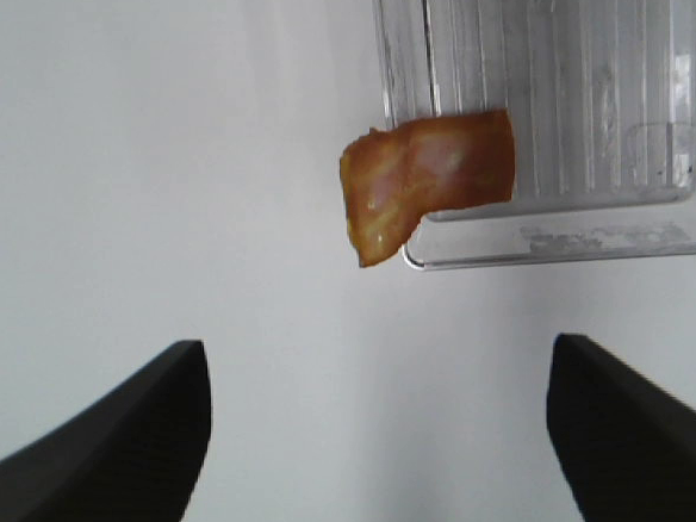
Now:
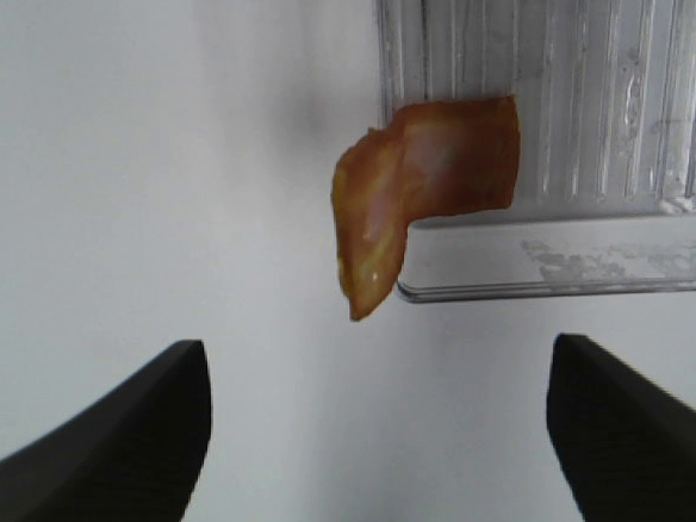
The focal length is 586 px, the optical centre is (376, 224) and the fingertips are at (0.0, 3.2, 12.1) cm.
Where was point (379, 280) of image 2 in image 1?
[384, 242]
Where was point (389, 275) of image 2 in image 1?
[393, 241]
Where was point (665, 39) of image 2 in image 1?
[632, 57]
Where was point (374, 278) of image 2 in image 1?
[379, 239]
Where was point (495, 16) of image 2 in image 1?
[486, 48]
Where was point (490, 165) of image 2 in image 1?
[490, 165]
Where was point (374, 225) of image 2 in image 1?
[378, 200]
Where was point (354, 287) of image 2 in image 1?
[361, 242]
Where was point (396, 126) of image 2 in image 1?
[400, 131]
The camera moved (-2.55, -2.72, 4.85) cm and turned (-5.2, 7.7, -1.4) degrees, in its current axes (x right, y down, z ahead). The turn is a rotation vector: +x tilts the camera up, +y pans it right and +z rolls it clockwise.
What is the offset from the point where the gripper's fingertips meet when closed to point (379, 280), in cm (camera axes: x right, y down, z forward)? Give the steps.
Match in image 1: (384, 242)
Lens distortion: small
Without the rotation = (384, 242) rotated by (5.2, -7.7, 1.4) degrees = (305, 188)
Parallax in y = 188 − 280 = -92 px
Pixels from centre = 188 − 224 = -36 px
Depth = (focal length × move down − pixels from centre × move ahead) / parallax = (586 × (-2.72) − (-36) × 4.85) / (-92) = (-1593.92 − (-174.6)) / (-92) = -1419.32 / (-92) = 15.4 cm
Right of the camera = (x − centre x) × depth / focal length = (379 − 376) × 15.4 / 586 = 0.1 cm
Down from the camera = (y − centre y) × depth / focal length = (280 − 224) × 15.4 / 586 = 1.5 cm
From the fingertips = (right, down, depth) − fingertips = (0.1, 1.5, 15.4) − (0.0, 3.2, 12.1) = (0.1, -1.7, 3.3) cm
Between the fingers? no
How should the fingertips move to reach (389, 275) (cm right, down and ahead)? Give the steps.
Match in image 1: (393, 241)
Lens distortion: small
Without the rotation = (393, 241) rotated by (5.2, -7.7, 1.4) degrees = (314, 187)
Parallax in y = 187 − 275 = -88 px
Pixels from centre = 187 − 224 = -37 px
Depth = (focal length × move down − pixels from centre × move ahead) / parallax = (586 × (-2.72) − (-37) × 4.85) / (-88) = (-1593.92 − (-179.45)) / (-88) = -1414.47 / (-88) = 16.1 cm
Right of the camera = (x − centre x) × depth / focal length = (389 − 376) × 16.1 / 586 = 0.4 cm
Down from the camera = (y − centre y) × depth / focal length = (275 − 224) × 16.1 / 586 = 1.4 cm
From the fingertips = (right, down, depth) − fingertips = (0.4, 1.4, 16.1) − (0.0, 3.2, 12.1) = (0.4, -1.8, 4.0) cm
Between the fingers? no
